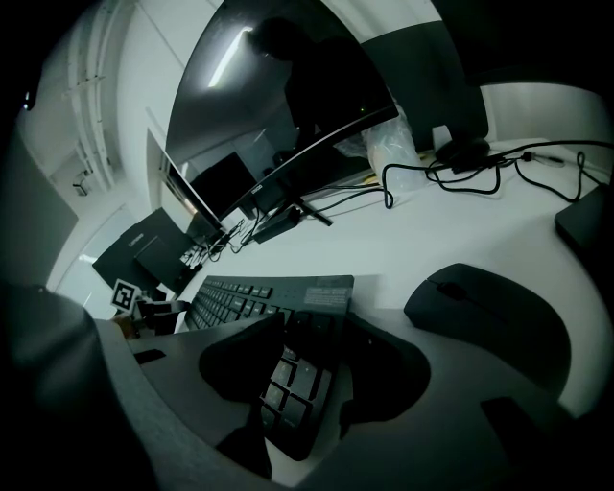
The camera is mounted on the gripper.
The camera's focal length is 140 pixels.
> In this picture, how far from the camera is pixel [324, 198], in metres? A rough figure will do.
0.33 m.
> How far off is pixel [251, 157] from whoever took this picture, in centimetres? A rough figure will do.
27 cm.
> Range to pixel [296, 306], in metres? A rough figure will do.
0.11 m.
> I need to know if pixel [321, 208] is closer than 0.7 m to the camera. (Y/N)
Y.
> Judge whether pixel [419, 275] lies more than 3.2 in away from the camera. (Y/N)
Y.
